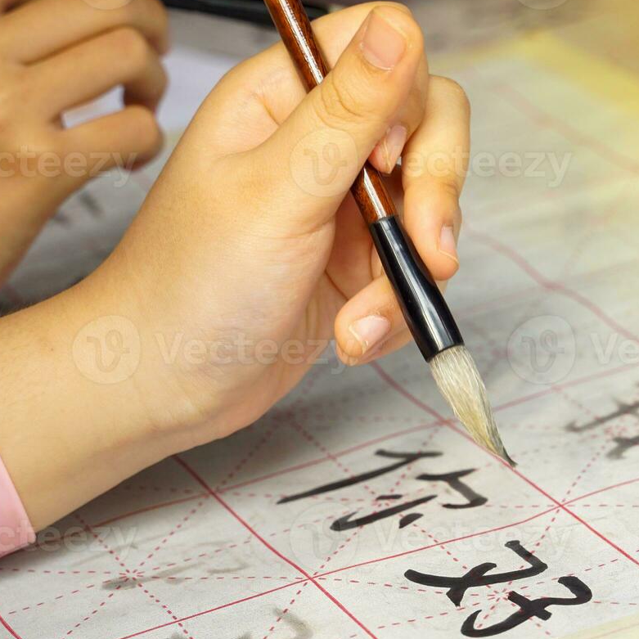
How far away does the point at (76, 72) sit from the point where this was shot in metres? Answer: 0.524
How far away does the black brush ferrule at (414, 290) sit from the point where this was shot in metres? Answer: 0.403
How far away does the point at (461, 531) sit from the point where this was shot in metres? Answer: 0.422
How far away does the point at (578, 497) sit from the point where this was shot in metres? Answer: 0.430
How far away does the point at (584, 595) sit from the point where this was shot in metres? Answer: 0.393
How far do you reckon the black brush ferrule at (414, 290) is from the point at (76, 72) in metres? Answer: 0.177
